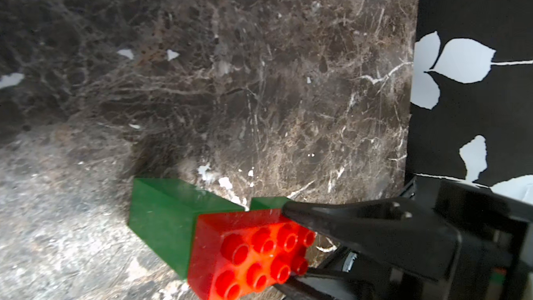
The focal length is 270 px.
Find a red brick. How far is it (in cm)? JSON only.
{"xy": [249, 259], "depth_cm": 10.6}
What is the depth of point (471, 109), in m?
0.512
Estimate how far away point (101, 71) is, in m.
0.150
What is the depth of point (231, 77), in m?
0.214
